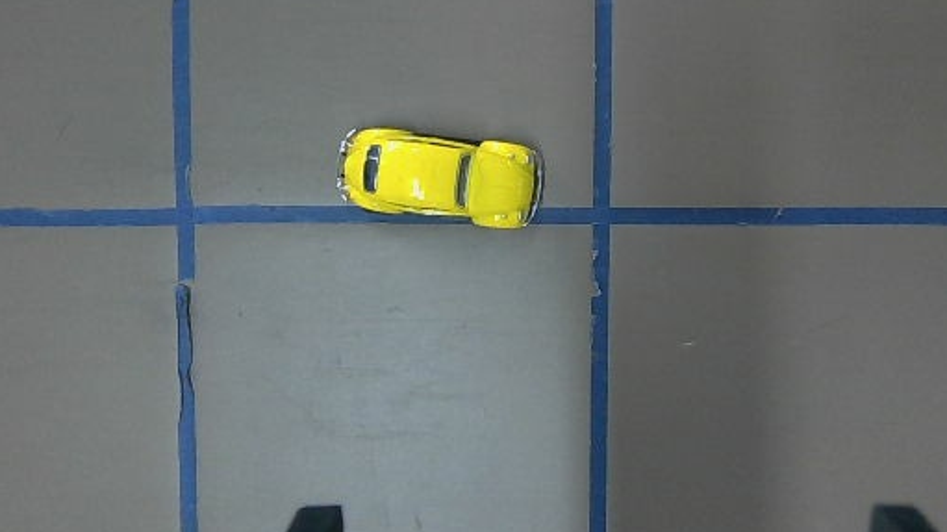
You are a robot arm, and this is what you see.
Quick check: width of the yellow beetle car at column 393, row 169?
0.043 m
